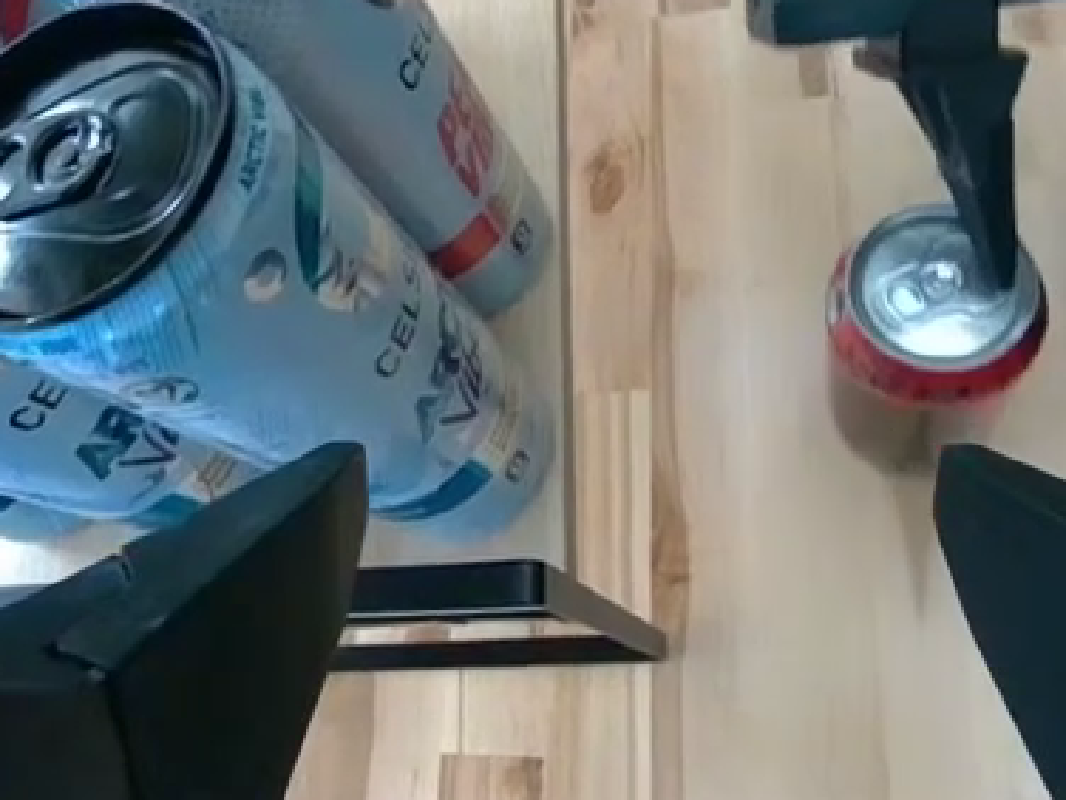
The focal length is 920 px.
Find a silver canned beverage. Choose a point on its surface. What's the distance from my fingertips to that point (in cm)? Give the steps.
Where the fingertips would meet: at (663, 488), depth ≈ 11.0 cm
Silver canned beverage: at (160, 248), depth ≈ 11.9 cm
Ahead = object depth − fingertip depth = 11.9 − 11.0 = 0.9 cm
Right of the fingertips ≈ -6.4 cm
Down from the fingertips ≈ -2.9 cm
Straight-line distance = √(ahead² + right² + down²) = √(0.9² + (-6.4)² + (-2.9)²) = 7.1 cm
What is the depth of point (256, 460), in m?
0.170
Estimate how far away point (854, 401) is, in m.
0.389
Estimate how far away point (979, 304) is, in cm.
27.5
